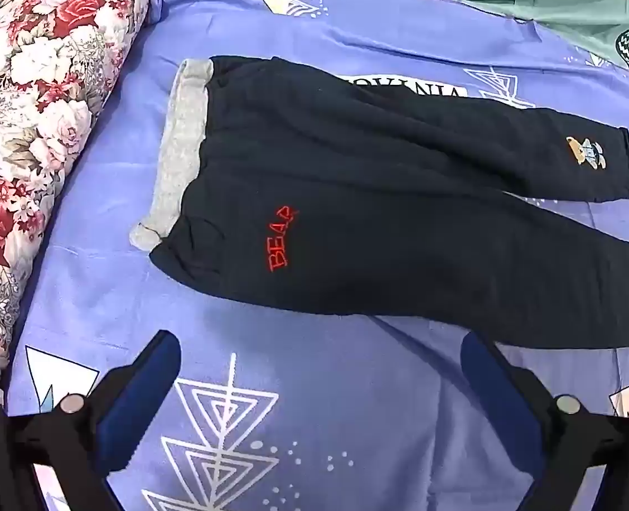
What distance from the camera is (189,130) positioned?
31.8cm

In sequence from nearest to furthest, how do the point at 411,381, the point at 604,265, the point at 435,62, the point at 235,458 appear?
the point at 235,458 < the point at 411,381 < the point at 604,265 < the point at 435,62

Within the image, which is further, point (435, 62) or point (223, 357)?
point (435, 62)

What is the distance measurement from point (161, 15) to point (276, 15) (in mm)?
191

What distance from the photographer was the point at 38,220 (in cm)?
26.4

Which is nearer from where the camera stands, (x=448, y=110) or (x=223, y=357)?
(x=223, y=357)

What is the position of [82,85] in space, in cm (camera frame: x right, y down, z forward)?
(-26.1, -18.5, 28.3)

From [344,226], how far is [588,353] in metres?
0.298

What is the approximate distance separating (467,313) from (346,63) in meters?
0.310

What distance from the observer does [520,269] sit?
0.971ft

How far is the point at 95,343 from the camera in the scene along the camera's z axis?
0.861ft

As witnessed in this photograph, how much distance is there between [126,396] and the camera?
0.240 feet

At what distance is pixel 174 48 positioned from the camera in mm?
373

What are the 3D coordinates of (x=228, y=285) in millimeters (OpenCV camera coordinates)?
(-71, 25, 277)

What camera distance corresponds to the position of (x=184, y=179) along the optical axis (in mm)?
307

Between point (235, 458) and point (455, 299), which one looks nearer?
point (235, 458)

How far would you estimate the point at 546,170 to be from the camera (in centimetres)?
32.3

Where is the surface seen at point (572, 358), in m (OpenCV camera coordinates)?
(0.264, 0.110, 0.269)

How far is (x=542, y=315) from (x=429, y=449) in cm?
16.8

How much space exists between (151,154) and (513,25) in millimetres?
579

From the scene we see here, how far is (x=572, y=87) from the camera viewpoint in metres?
0.383

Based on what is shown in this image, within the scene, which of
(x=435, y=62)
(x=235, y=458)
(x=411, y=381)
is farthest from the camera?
(x=435, y=62)

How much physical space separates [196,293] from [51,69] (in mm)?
293
